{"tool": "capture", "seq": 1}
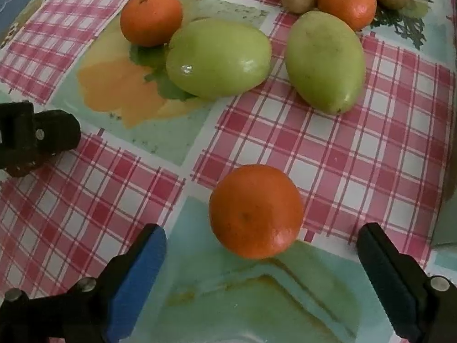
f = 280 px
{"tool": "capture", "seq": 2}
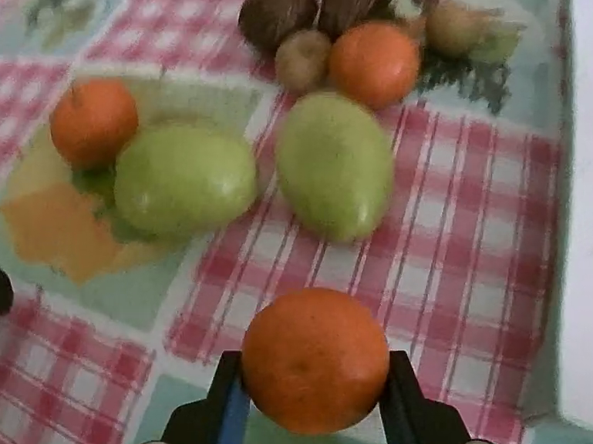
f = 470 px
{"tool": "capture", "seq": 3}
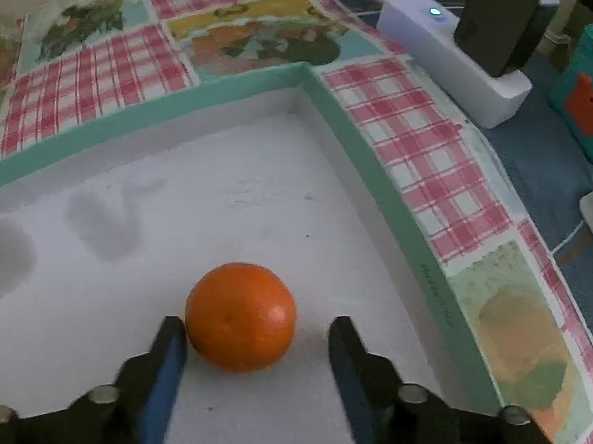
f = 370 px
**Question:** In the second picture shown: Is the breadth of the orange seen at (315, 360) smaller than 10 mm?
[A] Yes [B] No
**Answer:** [B]

